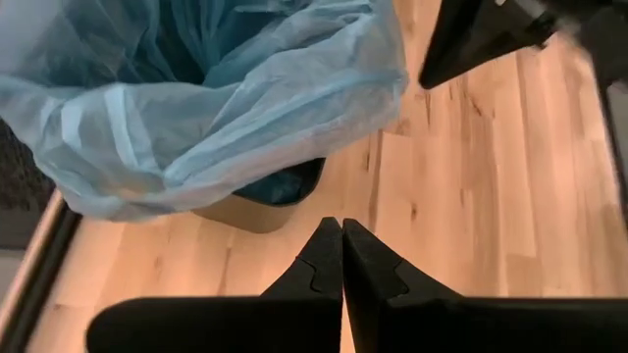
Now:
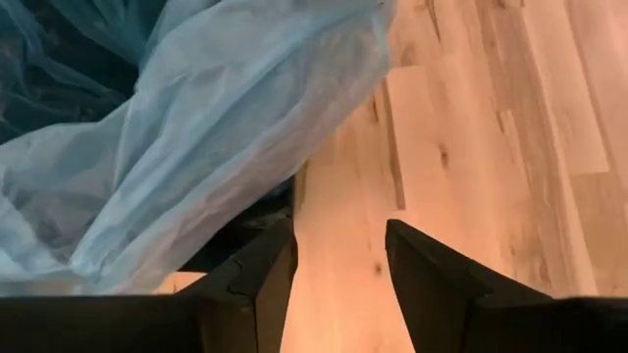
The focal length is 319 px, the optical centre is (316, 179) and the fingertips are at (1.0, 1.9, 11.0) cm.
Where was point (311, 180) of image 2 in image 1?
[303, 201]
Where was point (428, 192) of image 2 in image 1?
[395, 236]
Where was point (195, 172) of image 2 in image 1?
[263, 139]
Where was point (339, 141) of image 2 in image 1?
[333, 175]
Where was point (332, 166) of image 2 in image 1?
[321, 194]
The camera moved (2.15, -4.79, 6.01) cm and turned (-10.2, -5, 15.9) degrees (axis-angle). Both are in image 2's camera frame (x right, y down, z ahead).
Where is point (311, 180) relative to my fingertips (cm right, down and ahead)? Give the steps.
Same point in image 1: (303, 201)
Lens distortion: small
With the camera's turn undone = (303, 201) rotated by (10.2, 5, -15.9) degrees = (329, 144)
Parallax in y = 144 − 180 = -36 px
Pixels from centre = 144 − 179 = -35 px
Depth = (focal length × move down − pixels from centre × move ahead) / parallax = (319 × (-4.79) − (-35) × 6.01) / (-36) = (-1528.01 − (-210.35)) / (-36) = -1317.66 / (-36) = 36.6 cm
Right of the camera = (x − centre x) × depth / focal length = (311 − 316) × 36.6 / 319 = -0.6 cm
Down from the camera = (y − centre y) × depth / focal length = (180 − 179) × 36.6 / 319 = 0.1 cm
From the fingertips = (right, down, depth) − fingertips = (-0.6, 0.1, 36.6) − (1.0, 1.9, 11.0) = (-1.6, -1.8, 25.6) cm
Would the fingertips close on that exact spot? no
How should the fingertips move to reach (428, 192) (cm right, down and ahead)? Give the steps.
Same point in image 1: (395, 236)
Lens distortion: small
With the camera's turn undone = (395, 236) rotated by (10.2, 5, -15.9) degrees = (429, 152)
Parallax in y = 152 − 192 = -40 px
Pixels from centre = 152 − 179 = -27 px
Depth = (focal length × move down − pixels from centre × move ahead) / parallax = (319 × (-4.79) − (-27) × 6.01) / (-40) = (-1528.01 − (-162.27)) / (-40) = -1365.74 / (-40) = 34.1 cm
Right of the camera = (x − centre x) × depth / focal length = (428 − 316) × 34.1 / 319 = 12.0 cm
Down from the camera = (y − centre y) × depth / focal length = (192 − 179) × 34.1 / 319 = 1.4 cm
From the fingertips = (right, down, depth) − fingertips = (12.0, 1.4, 34.1) − (1.0, 1.9, 11.0) = (11.0, -0.5, 23.1) cm
Would the fingertips close on that exact spot? no
